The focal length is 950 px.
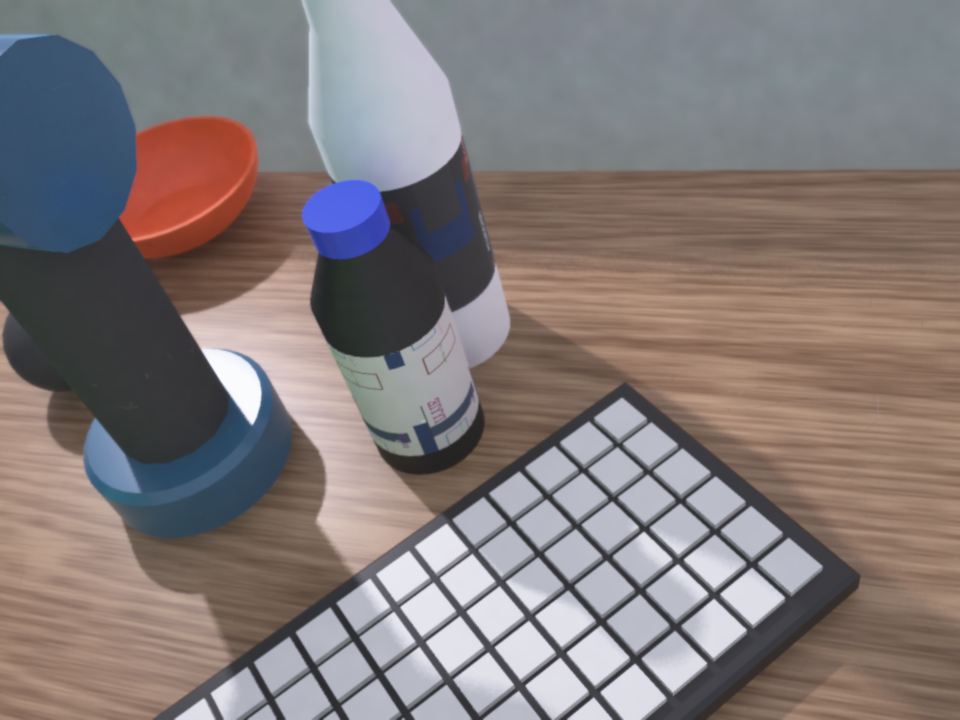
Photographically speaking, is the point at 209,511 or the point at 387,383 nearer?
the point at 387,383

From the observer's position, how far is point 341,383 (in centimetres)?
48.1

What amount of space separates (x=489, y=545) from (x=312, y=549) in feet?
0.283

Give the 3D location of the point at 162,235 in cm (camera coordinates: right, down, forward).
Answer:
(-18.0, -7.0, 53.6)

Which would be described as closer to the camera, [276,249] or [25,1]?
[276,249]

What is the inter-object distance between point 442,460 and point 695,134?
0.367 meters

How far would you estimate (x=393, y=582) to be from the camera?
378mm

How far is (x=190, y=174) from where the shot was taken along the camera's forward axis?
2.048 ft

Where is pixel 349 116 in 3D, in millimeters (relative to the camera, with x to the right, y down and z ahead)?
(-50, -94, 366)

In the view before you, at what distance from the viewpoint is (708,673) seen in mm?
331

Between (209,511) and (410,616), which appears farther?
(209,511)

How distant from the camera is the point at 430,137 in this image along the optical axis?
37.8 centimetres

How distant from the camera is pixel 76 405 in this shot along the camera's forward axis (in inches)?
20.09

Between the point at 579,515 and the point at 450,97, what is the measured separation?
6.98 inches

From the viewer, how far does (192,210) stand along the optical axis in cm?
60.4

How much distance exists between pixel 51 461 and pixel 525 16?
1.342 feet

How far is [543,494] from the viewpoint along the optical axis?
0.394m

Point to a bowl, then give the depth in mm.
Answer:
(189,183), 623 mm
